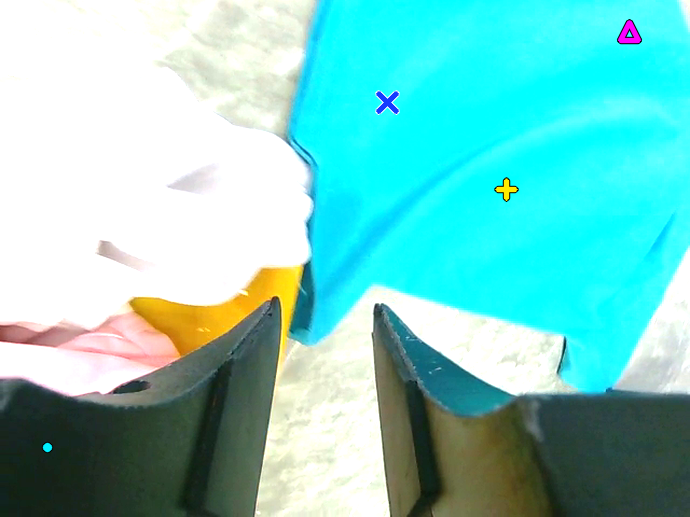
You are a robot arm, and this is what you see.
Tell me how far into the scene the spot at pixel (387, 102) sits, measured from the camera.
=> roughly 25.8 centimeters
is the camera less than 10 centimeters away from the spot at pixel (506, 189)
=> no
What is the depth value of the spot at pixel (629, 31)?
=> roughly 30.5 centimeters
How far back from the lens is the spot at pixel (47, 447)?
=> roughly 3.9 centimeters
